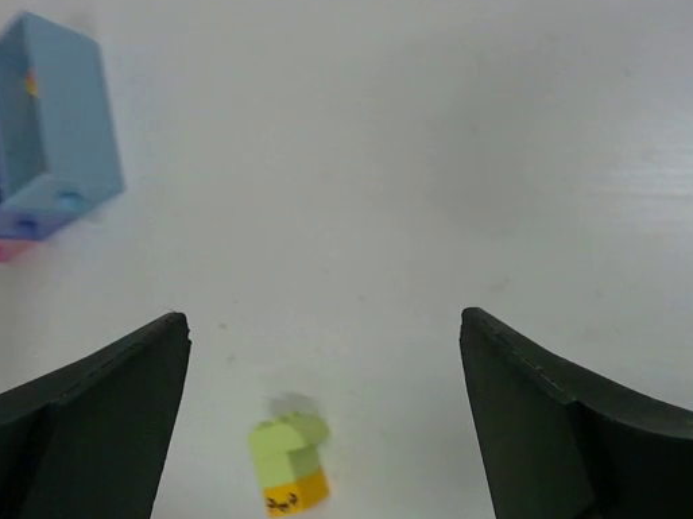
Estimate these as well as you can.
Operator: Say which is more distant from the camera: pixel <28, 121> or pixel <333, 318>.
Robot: pixel <28, 121>
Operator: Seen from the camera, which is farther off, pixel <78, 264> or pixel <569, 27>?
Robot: pixel <78, 264>
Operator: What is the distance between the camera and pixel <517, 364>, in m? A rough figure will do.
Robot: 0.10
